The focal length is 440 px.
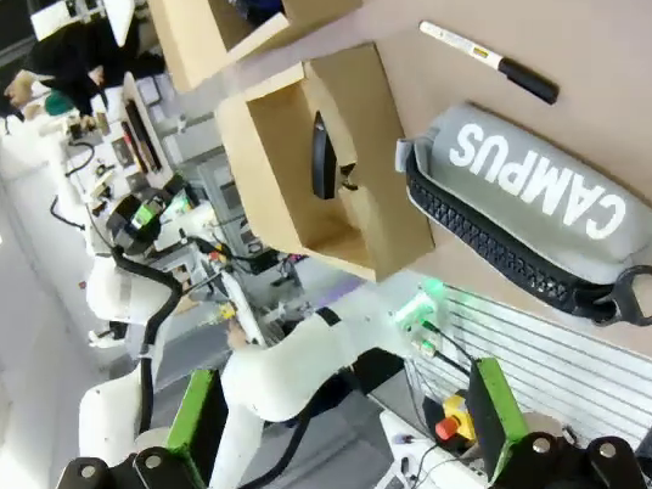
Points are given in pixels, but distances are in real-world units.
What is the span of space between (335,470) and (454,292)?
3365mm

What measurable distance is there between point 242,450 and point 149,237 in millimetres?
405

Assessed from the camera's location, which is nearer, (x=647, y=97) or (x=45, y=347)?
(x=647, y=97)

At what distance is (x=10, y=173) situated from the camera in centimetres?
466.1

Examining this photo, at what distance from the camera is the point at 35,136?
4.782m

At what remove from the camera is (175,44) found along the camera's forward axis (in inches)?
24.52

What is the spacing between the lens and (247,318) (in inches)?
95.03

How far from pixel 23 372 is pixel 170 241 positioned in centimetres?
212.0

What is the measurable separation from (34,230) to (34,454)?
11.294 feet

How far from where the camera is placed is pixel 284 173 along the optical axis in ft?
1.942

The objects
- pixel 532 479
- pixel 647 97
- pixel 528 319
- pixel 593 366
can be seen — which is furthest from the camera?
pixel 528 319

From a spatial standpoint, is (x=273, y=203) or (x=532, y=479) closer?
(x=532, y=479)

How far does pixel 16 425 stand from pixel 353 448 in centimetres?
284.0

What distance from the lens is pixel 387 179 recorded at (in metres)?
0.448

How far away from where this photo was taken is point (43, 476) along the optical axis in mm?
2273

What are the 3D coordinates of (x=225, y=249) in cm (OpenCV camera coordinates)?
(-52.6, 2.7, 229.1)

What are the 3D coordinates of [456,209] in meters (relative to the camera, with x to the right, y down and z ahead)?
(0.093, -0.025, 0.307)

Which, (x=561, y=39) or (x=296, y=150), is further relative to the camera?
(x=296, y=150)

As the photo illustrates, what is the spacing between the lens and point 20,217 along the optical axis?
4.751 meters

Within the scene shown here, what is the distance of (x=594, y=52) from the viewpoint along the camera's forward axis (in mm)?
235

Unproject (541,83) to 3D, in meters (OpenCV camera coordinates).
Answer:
(0.155, -0.117, 0.279)

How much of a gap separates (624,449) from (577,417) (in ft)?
2.073

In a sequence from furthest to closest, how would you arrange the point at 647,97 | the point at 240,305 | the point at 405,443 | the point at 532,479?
the point at 240,305
the point at 405,443
the point at 647,97
the point at 532,479
